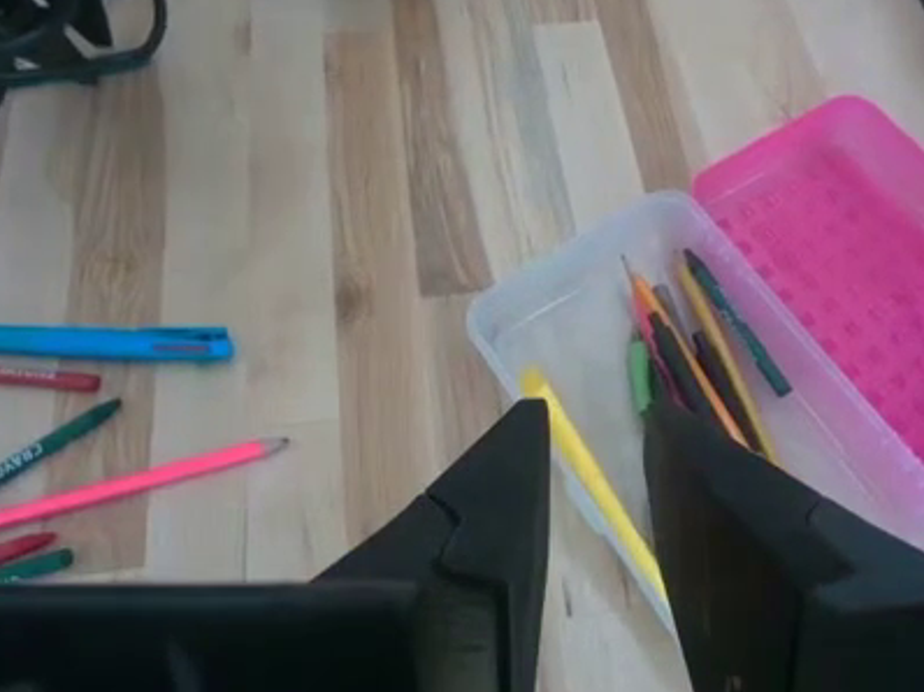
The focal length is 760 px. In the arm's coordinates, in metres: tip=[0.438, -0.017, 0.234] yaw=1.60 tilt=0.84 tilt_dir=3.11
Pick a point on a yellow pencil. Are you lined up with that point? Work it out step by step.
Yellow pencil: at (590, 474)
Going straight down, the gripper lands at: (512, 601)
Error right in the image ≈ 0.035 m
Error up in the image ≈ 0.052 m
Image right, in the arm's axes = (cos(yaw), sin(yaw)) = (cos(1.60), sin(1.60)) = (-0.029, 1.000)
Image up, in the arm's axes = (-sin(yaw), cos(yaw)) = (-1.000, -0.029)
Move = error right × image right + error up × image up = 0.035 × (-0.029, 1.000) + 0.052 × (-1.000, -0.029) = (-0.053, 0.033) m
Target = tip + move = (0.438, -0.017) + (-0.053, 0.033) = (0.385, 0.016) m
Distance to move = √((-0.053)² + 0.033²) = 0.062 m
Lined up (within 0.02 m)? 0.062 ≥ 0.02, so no
